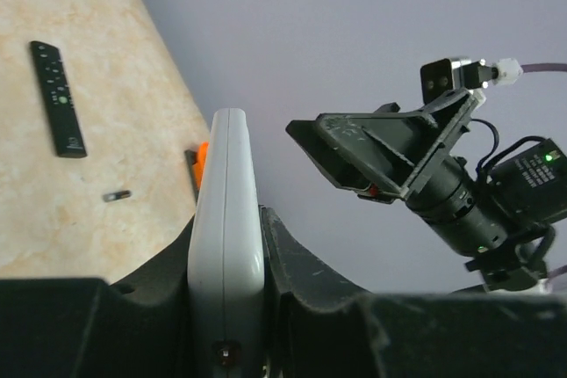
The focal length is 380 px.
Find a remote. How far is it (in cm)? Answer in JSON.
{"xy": [46, 53], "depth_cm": 47.0}
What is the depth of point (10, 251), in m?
0.352
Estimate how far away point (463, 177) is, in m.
0.332
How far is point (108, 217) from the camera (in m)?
0.470
